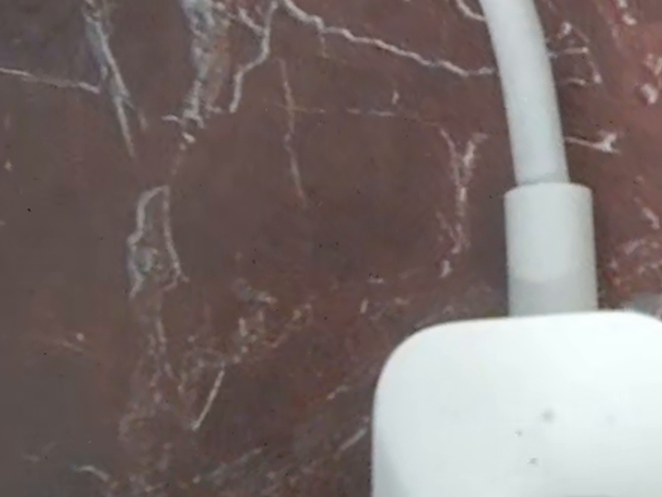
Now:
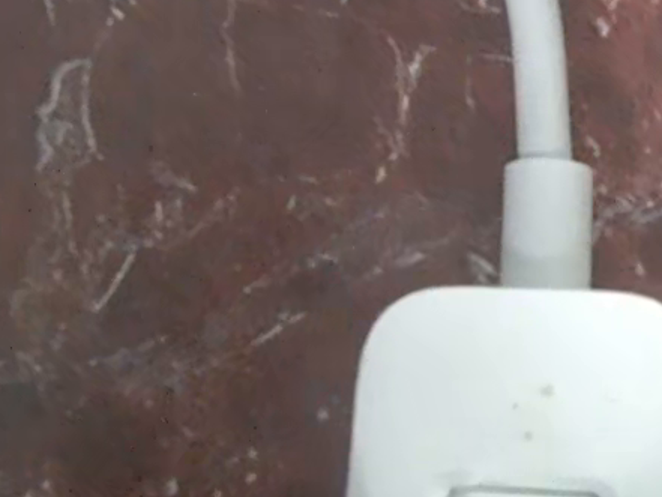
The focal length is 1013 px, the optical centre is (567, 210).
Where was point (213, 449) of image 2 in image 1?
out of view
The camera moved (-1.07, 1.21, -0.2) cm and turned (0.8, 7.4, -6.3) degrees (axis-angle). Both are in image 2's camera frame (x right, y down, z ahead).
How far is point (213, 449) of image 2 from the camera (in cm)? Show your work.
Match in image 1: out of view, so can't triangulate
Depth by eye ≈ 14.1 cm
